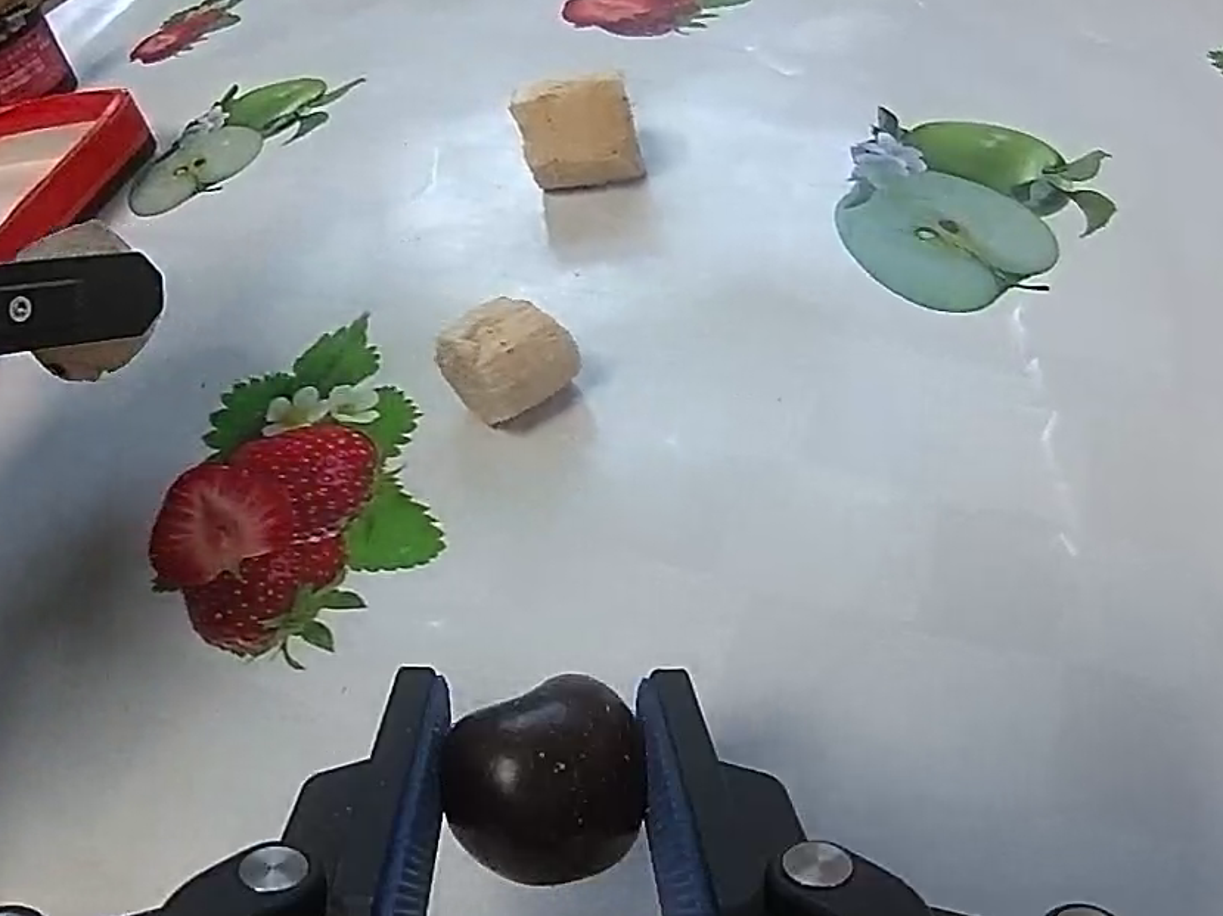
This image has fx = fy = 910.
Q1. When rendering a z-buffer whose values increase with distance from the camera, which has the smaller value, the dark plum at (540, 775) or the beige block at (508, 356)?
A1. The dark plum.

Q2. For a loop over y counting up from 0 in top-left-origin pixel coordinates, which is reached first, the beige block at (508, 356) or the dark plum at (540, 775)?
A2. The beige block.

